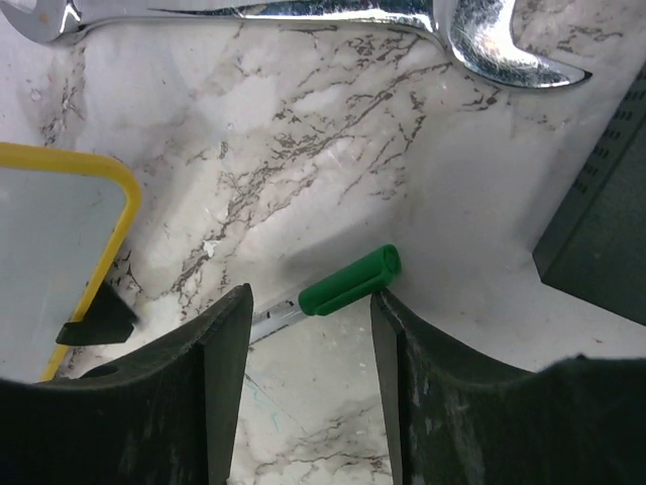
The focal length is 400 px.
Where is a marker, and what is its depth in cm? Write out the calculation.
Location: (370, 273)
Endpoints: (316, 283), (332, 312)
Apparent size = √((332 − 316)² + (312 − 283)²) = 33 px
True size ≈ 1.2 cm
Depth = focal length × true size / apparent size = 400 × 1.2 / 33 = 14.5 cm
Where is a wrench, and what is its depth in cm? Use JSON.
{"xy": [471, 29], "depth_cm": 11.0}
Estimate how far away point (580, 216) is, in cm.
9.9
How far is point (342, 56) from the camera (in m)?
0.13
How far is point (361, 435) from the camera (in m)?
0.18
